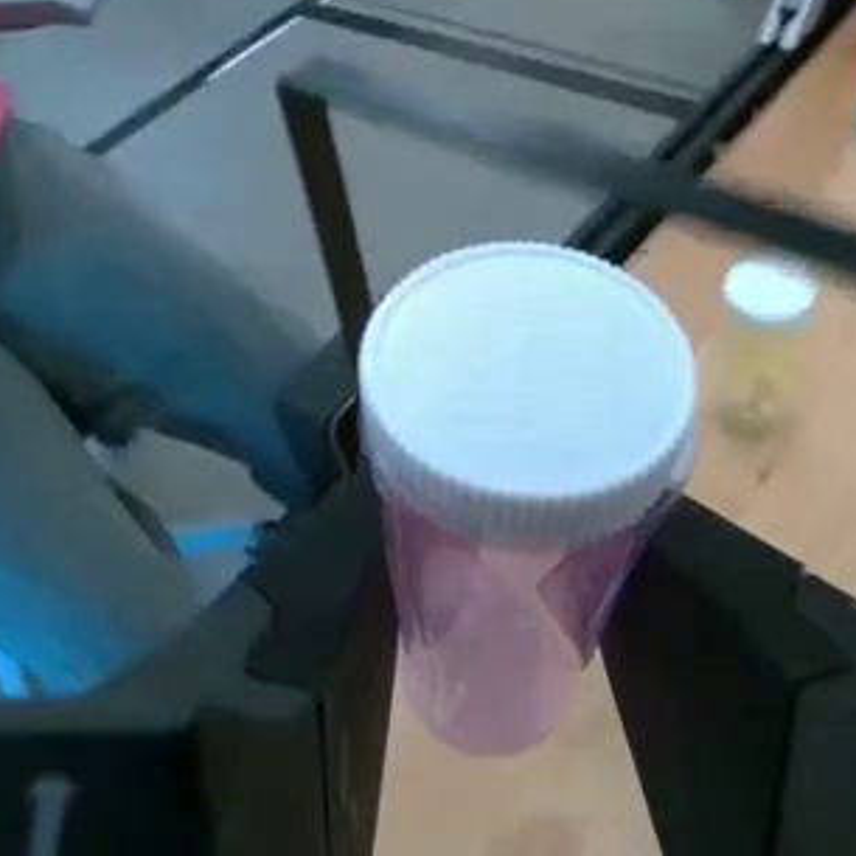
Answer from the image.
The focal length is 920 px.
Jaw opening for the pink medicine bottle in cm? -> roughly 2.4 cm
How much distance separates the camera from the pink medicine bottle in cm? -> roughly 6.8 cm
